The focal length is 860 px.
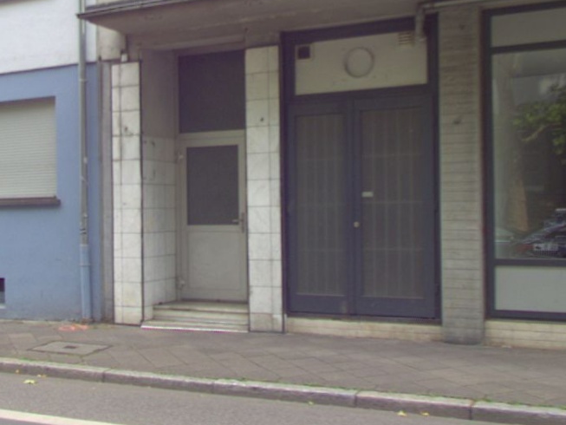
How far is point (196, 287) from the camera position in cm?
1143

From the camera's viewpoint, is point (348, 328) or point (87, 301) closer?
point (348, 328)

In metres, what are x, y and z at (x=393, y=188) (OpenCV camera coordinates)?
(1.15, -0.25, 9.69)

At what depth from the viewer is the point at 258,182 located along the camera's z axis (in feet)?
33.2

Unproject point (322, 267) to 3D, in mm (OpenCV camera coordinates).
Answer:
(410, 599, 9919)

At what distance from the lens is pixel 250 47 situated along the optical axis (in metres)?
11.1

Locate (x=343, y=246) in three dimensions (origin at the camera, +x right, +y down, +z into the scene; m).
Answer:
(0.64, 0.36, 9.88)

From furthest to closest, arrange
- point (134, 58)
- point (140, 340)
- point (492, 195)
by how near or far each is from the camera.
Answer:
point (134, 58), point (140, 340), point (492, 195)

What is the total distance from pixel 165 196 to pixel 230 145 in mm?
1081

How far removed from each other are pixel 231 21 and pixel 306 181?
2.06 m

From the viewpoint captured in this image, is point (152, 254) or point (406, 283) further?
point (152, 254)

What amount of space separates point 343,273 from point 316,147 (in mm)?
1414

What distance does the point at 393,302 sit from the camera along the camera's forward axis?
9.71m

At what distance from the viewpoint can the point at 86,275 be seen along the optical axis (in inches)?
427

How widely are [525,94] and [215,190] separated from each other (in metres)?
4.23

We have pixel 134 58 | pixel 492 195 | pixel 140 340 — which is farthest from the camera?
pixel 134 58

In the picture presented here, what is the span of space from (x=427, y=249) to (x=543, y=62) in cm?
248

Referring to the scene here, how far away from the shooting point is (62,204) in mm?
11119

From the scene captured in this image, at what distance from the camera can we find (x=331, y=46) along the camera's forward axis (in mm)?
9938

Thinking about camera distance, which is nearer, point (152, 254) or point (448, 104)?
point (448, 104)

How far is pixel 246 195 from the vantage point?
11.2 meters

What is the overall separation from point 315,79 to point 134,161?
2.46m

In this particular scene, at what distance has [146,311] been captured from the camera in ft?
35.4
